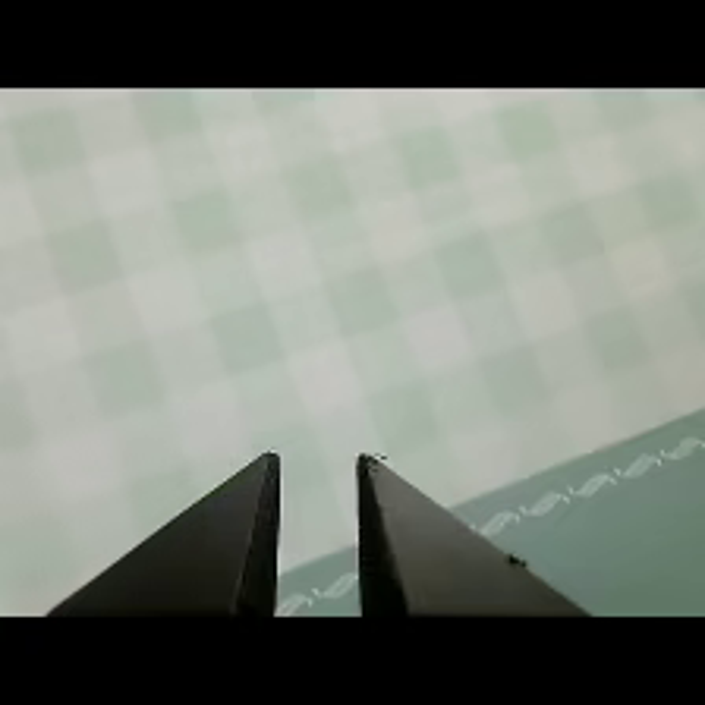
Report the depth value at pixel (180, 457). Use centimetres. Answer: 45.0
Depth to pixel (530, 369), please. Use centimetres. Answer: 49.1
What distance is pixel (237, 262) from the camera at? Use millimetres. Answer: 480
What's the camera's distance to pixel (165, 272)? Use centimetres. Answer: 47.2
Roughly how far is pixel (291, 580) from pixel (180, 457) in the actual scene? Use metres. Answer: 0.097
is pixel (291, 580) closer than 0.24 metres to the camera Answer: Nope.
